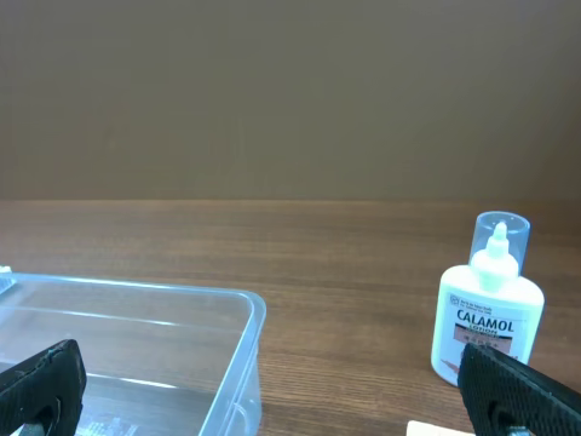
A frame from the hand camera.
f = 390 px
Q1. How far away does pixel (x=305, y=371) sit from the point where this was shot in centimetres? Answer in JSON.
A1. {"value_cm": 32.9}

Q2. which one closer to camera, pixel (x=189, y=327) or pixel (x=548, y=210)? Answer in JSON.
A2. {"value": "pixel (x=189, y=327)"}

Q3. is pixel (x=489, y=317) closer than 20 centimeters to the camera
Answer in JSON.
A3. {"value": false}

Q4. Where along the depth axis is pixel (x=513, y=395), counting from the camera in centimetres? Answer in JSON.
A4. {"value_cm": 7.7}

Q5. Say whether pixel (x=256, y=21) is located less than 30 centimeters from the camera that shot this. Answer in JSON.
A5. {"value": false}

Q6. Could you tell me how far apart pixel (x=189, y=327) and pixel (x=548, y=210) really are in centimetres? Answer in JSON.
A6. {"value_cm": 51.5}

Q7. is pixel (x=512, y=254) closer than 10 centimeters to the camera
Answer in JSON.
A7. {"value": false}

